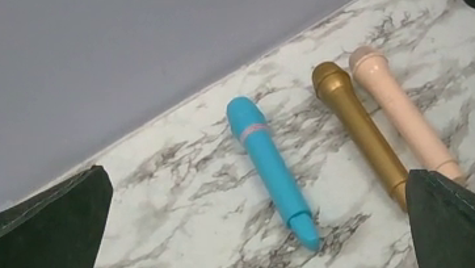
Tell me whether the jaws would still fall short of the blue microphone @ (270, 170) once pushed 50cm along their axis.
No
